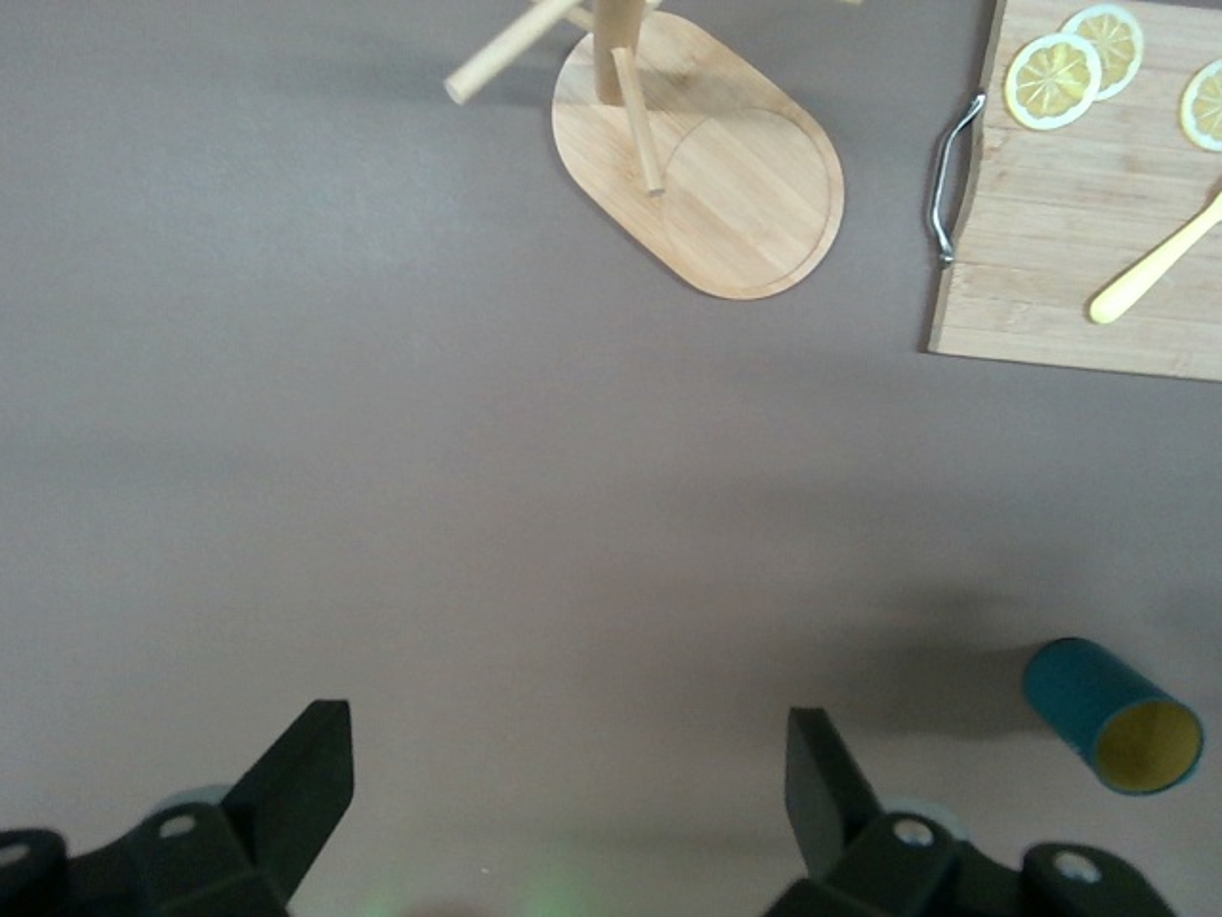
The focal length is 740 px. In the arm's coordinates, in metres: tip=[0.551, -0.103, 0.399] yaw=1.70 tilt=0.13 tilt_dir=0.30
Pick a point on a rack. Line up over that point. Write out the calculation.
Rack: at (705, 178)
Going straight down, the gripper lands at: (591, 435)
Gap right in the picture ≈ 0.084 m
Gap up in the picture ≈ 0.181 m
Picture right, in the arm's axes = (cos(yaw), sin(yaw)) = (cos(1.70), sin(1.70)) = (-0.129, 0.992)
Picture up, in the arm's axes = (-sin(yaw), cos(yaw)) = (-0.992, -0.129)
Move = gap right × picture right + gap up × picture up = 0.084 × (-0.129, 0.992) + 0.181 × (-0.992, -0.129) = (-0.190, 0.060) m
Goal = tip + move = (0.551, -0.103) + (-0.190, 0.060) = (0.361, -0.043) m
Length of the move = √((-0.190)² + 0.060²) = 0.199 m
Lined up already (within 0.02 m)? 0.199 ≥ 0.02, so no
